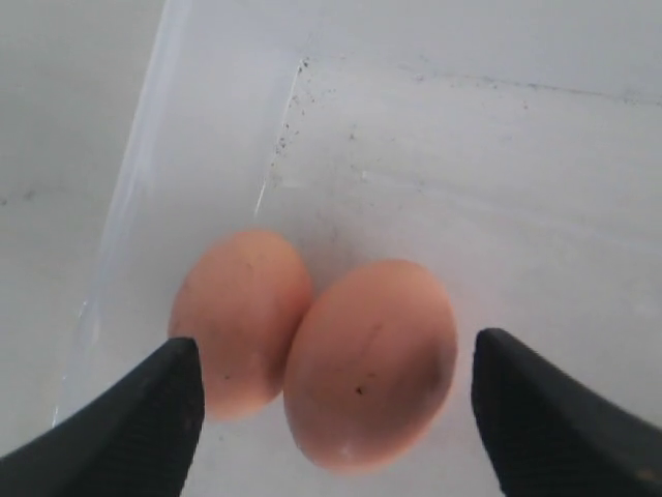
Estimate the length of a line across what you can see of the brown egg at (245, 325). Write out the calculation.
Real span ≈ 3.7 cm
Edges: (175, 302), (290, 341)
Span in the image = √((290 - 175)² + (341 - 302)²) = 121 px
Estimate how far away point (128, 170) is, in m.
0.213
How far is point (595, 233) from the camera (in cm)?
14.1
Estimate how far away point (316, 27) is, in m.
0.181
